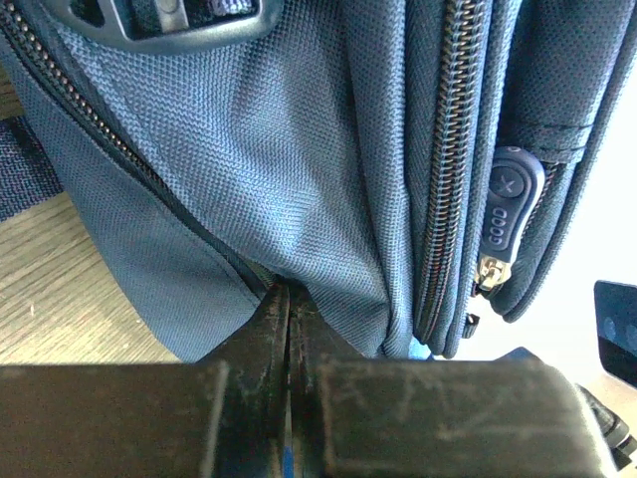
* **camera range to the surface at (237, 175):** 3.8 inches
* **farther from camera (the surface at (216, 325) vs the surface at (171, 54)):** The surface at (216, 325)
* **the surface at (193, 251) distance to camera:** 5.1 inches
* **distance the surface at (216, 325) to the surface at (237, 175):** 3.1 inches
